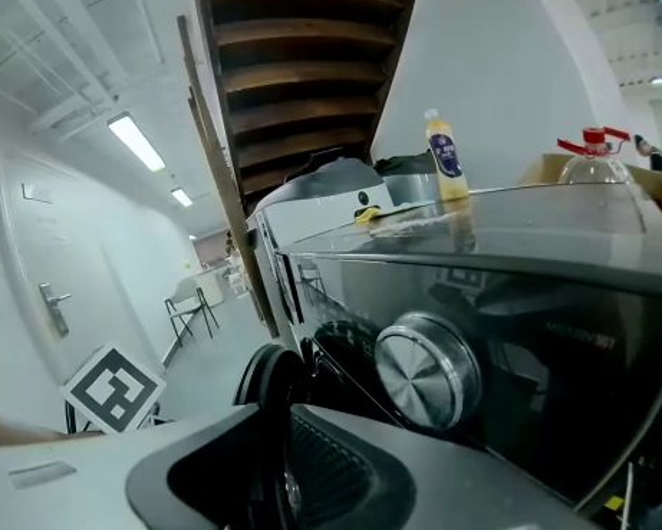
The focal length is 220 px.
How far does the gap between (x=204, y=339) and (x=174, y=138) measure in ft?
8.174

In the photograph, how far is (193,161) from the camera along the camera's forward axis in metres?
2.781

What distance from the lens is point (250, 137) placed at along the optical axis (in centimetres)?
129.5

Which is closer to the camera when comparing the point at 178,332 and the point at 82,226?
the point at 82,226

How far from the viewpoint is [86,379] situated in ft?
0.260

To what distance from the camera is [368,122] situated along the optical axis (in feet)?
5.593

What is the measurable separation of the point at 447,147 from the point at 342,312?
48.2 centimetres

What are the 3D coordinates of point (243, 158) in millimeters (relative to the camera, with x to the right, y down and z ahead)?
(-570, -757, 1383)

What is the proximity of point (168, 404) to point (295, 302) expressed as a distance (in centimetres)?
164.1

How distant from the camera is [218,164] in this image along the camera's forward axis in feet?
5.078

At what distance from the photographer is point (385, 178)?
1.115m

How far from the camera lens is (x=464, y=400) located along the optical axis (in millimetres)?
82

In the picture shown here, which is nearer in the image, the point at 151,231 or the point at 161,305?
the point at 161,305

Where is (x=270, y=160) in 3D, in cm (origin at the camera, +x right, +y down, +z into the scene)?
(-40.4, -76.8, 148.8)

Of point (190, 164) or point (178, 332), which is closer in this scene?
point (178, 332)

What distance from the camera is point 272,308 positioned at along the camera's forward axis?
116.9cm

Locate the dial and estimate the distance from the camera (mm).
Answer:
(424, 369), 97 mm

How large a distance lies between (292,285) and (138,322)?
6.899 ft
